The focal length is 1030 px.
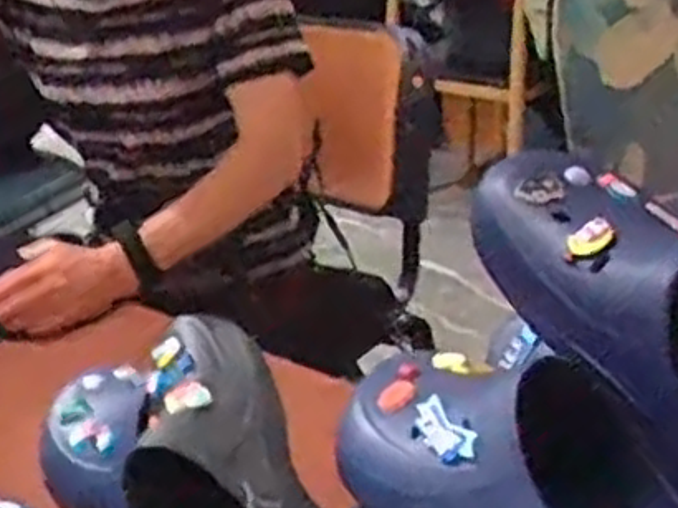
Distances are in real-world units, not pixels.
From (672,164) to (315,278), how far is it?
0.72 metres

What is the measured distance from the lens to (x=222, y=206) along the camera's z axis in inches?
44.97

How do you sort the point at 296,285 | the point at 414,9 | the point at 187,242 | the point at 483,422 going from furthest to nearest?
the point at 414,9 > the point at 296,285 > the point at 187,242 > the point at 483,422

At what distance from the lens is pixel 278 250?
4.555ft

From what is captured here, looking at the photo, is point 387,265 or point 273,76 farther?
point 387,265

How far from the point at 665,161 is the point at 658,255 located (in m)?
0.24

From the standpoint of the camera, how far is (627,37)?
0.76 m

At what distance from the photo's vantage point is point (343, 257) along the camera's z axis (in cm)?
141.9

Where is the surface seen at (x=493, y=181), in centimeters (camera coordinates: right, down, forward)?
(9.4, -4.4, 63.3)

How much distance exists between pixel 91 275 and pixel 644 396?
63.8 centimetres

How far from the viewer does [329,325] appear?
142.5 cm

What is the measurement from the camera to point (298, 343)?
4.636ft

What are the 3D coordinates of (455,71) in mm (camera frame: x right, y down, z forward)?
(294, -457, 2630)

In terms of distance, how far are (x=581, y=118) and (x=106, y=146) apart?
2.045 feet

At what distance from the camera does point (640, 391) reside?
0.56m

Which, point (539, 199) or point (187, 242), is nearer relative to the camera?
point (539, 199)

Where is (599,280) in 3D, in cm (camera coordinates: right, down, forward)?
(13.9, 1.4, 55.3)

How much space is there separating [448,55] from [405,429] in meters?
2.13

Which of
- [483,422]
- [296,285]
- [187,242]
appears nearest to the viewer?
[483,422]

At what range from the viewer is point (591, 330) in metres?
0.57

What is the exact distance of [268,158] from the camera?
116.4 centimetres

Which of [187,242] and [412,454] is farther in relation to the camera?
[187,242]

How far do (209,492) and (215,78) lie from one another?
649mm
